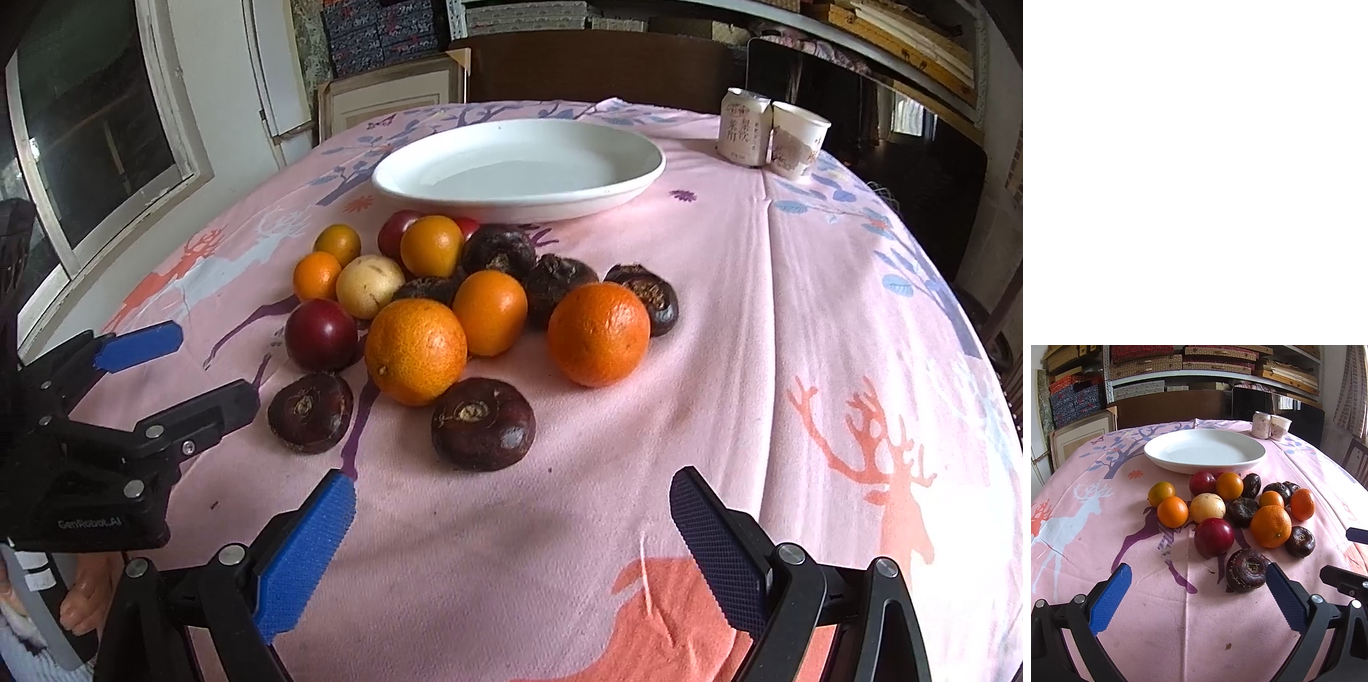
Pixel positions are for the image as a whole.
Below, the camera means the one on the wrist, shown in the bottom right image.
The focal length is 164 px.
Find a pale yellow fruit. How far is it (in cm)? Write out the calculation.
Pixel: (1207, 508)
Edges: (1189, 511), (1224, 503)
Size in pixels = √((1224 - 1189)² + (511 - 503)²) = 36 px
Physical size ≈ 4.3 cm
Distance from the camera = focal length × physical size / size in pixels = 164 × 4.3 / 36 = 19.6 cm
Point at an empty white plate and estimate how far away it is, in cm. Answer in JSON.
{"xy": [1204, 451], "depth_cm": 34.5}
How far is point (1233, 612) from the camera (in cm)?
12.5
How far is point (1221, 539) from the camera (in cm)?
15.4
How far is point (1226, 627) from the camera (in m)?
0.115
